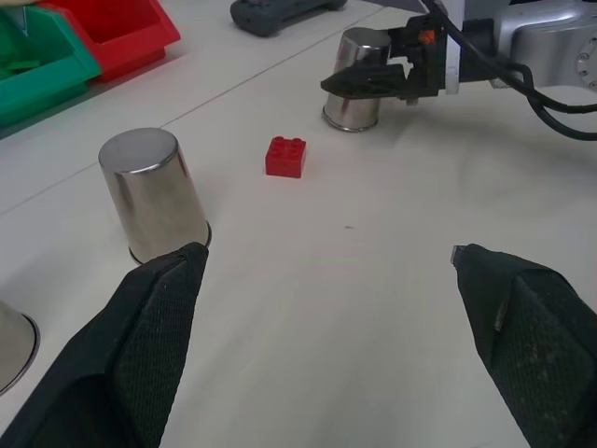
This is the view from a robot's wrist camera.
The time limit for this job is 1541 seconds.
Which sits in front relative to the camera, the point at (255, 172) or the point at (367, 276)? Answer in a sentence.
It's the point at (367, 276).
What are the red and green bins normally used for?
They are normally used for holding and sorting small items.
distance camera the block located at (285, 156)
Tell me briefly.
Around 0.312 metres.
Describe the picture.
A gripper's dark fingers frame a white table with shiny metal cylinders, a small red brick, coloured bins and another robot gripper.
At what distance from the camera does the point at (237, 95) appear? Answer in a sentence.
It's 0.407 metres away.
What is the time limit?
1541 seconds
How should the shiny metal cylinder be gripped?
Grip it squarely around its sides with steady, moderate pressure so it doesn't slip or tip over.
